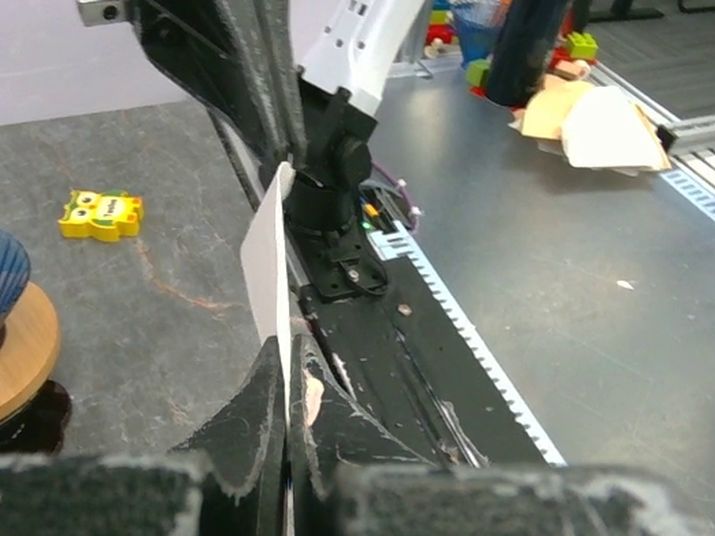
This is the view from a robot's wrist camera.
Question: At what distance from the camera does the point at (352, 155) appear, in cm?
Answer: Approx. 47 centimetres

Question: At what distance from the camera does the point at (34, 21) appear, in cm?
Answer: Approx. 62 centimetres

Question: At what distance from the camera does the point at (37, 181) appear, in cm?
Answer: Approx. 58 centimetres

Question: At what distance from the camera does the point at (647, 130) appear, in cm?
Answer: Approx. 71 centimetres

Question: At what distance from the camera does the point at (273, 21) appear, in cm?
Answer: Approx. 18 centimetres

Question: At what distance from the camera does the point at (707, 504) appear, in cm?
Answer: Approx. 43 centimetres

